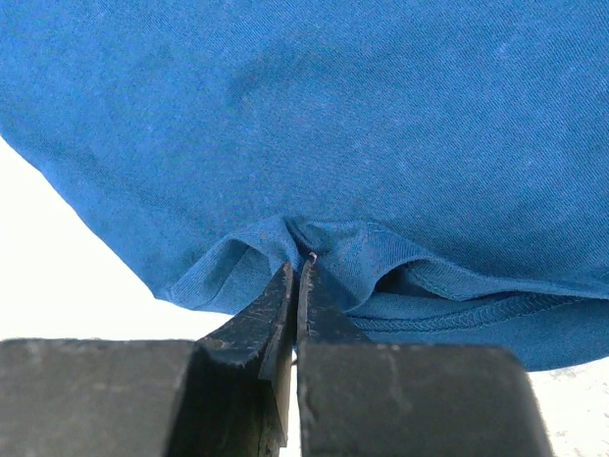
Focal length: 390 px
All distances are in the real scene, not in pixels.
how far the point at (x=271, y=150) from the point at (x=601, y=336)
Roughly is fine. Close to 14 centimeters.
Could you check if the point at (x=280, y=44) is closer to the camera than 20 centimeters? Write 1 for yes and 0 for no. 1
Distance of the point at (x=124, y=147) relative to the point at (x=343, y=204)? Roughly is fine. I get 9 centimeters.
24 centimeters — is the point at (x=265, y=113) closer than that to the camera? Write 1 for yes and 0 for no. 1
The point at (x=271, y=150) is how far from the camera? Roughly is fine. Looks like 15 centimeters.
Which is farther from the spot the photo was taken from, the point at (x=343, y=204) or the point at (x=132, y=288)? It's the point at (x=132, y=288).
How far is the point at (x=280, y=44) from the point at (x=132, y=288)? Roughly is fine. approx 13 centimeters
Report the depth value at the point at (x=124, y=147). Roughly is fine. Close to 16 centimeters.
